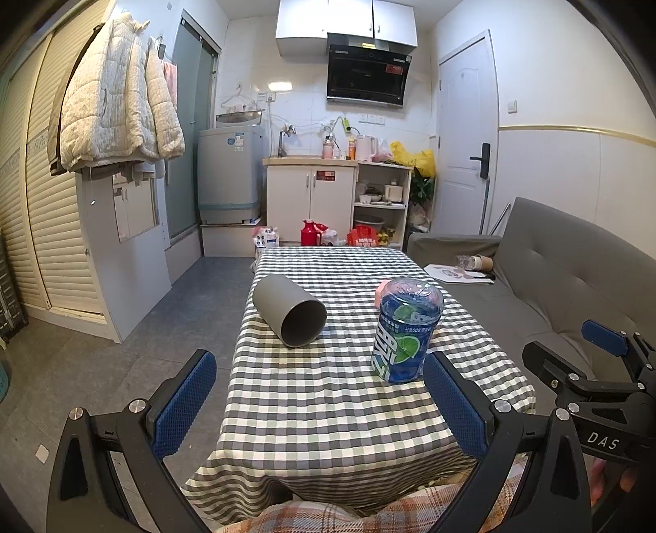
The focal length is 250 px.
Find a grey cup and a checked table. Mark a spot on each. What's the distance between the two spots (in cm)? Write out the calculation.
Grey cup: pixel (289, 310), depth: about 30.0 cm
Checked table: pixel (328, 410), depth: about 24.0 cm
Offset across the image: about 11.0 cm
Depth offset = 30.0 - 24.0 = 6.0 cm
Distance = sqrt(offset across the image^2 + depth offset^2) = sqrt(11.0^2 + 6.0^2) = 12.5 cm
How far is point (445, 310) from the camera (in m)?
0.424
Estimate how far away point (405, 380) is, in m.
0.271
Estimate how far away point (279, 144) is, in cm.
207.7
